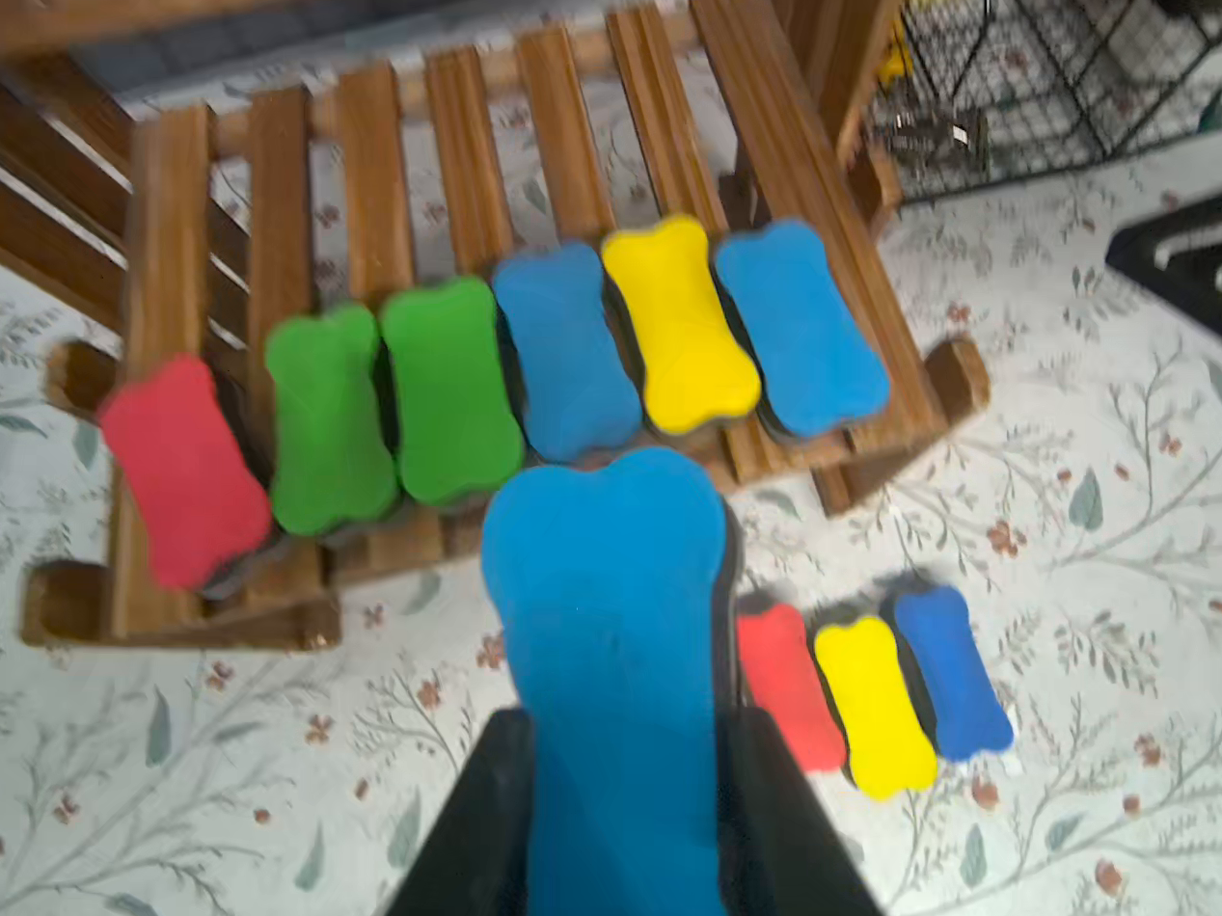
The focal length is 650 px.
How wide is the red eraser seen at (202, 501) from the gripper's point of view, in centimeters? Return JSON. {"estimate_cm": 3.5}
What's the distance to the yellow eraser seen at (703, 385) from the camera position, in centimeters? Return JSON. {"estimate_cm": 20.8}
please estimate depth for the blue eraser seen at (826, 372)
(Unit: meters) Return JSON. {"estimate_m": 0.209}
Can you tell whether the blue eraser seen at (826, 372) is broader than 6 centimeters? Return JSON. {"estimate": false}
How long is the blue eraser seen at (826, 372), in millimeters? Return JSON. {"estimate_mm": 69}
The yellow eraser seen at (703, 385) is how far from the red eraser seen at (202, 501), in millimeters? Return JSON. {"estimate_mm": 160}
